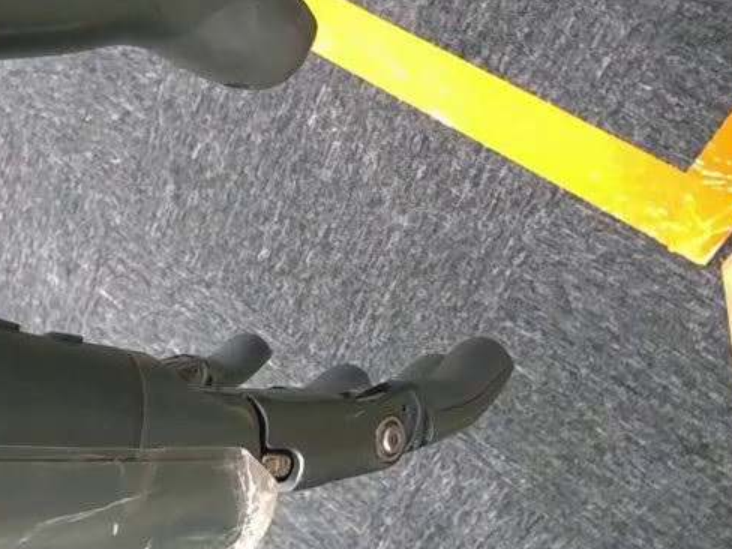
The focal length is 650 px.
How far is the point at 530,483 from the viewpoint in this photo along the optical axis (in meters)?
0.667

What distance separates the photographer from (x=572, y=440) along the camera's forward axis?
63.9 centimetres

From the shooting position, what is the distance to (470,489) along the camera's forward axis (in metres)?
0.697

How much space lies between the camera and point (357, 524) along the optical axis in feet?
2.528

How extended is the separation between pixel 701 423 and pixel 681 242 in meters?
0.165

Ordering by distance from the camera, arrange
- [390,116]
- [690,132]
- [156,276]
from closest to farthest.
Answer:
[690,132] < [390,116] < [156,276]

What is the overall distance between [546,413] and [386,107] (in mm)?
343

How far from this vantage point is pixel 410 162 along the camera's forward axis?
2.138 ft

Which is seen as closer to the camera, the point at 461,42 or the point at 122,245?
the point at 461,42

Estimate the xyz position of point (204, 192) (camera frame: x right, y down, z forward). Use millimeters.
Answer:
(-194, -98, 768)

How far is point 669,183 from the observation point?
0.557m

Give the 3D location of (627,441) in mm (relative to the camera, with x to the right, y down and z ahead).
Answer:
(245, 158, 616)

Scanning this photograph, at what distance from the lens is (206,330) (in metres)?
0.811

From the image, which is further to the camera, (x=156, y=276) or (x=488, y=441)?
(x=156, y=276)

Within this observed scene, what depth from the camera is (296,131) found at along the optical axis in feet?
2.294

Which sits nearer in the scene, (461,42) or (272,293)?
(461,42)

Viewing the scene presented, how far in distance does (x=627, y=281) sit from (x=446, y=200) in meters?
0.182

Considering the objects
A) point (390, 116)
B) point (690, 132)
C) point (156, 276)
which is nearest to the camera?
point (690, 132)

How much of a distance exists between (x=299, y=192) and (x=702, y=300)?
0.406m

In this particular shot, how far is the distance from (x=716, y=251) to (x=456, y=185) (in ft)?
0.755

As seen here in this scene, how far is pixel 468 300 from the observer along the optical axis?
0.655m

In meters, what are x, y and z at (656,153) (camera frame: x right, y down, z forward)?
(0.242, -0.101, 0.558)

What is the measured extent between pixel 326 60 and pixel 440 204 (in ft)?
0.624
